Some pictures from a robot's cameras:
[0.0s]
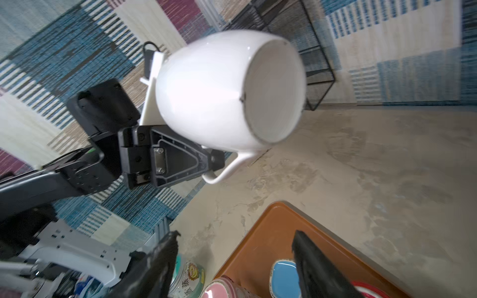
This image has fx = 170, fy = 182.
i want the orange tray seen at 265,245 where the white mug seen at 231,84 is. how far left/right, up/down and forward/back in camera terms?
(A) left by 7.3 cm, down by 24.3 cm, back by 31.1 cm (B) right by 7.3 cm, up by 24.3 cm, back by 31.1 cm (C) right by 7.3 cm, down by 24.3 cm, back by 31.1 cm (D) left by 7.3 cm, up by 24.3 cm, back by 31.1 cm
(D)
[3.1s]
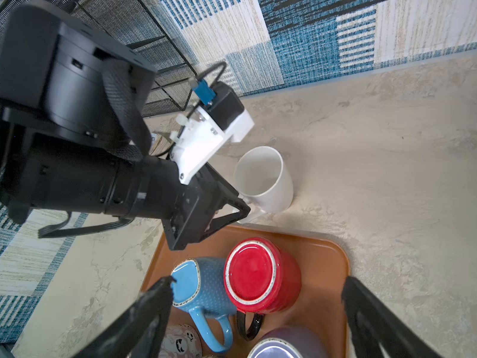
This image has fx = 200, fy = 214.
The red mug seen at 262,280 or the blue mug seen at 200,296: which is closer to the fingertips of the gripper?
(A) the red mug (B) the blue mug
(A)
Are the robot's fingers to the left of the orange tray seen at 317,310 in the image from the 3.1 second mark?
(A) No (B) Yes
(B)
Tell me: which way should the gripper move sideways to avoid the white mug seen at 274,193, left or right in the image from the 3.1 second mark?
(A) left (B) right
(A)
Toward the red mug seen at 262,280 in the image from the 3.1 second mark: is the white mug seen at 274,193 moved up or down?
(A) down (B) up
(A)
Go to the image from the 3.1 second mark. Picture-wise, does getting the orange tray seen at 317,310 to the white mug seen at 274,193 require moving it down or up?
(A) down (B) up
(B)
